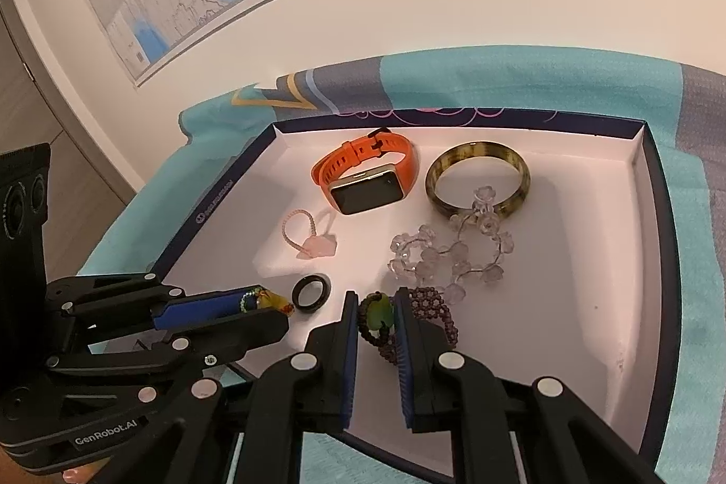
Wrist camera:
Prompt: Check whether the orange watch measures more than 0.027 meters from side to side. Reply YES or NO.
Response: YES

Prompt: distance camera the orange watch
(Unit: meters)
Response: 0.189

